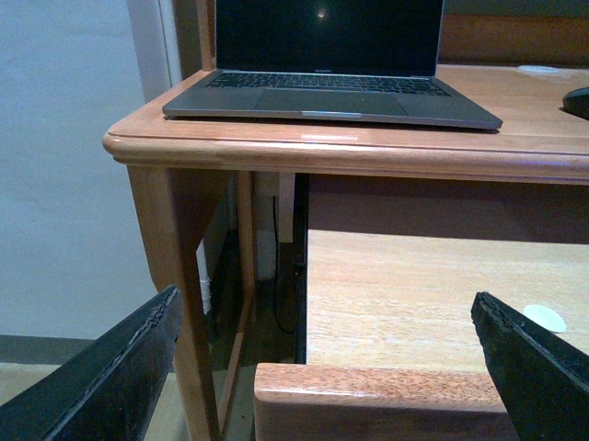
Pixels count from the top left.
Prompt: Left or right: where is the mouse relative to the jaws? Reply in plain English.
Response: For the mouse, it's right.

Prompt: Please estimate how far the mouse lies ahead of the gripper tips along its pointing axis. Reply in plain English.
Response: It's 13.0 inches.

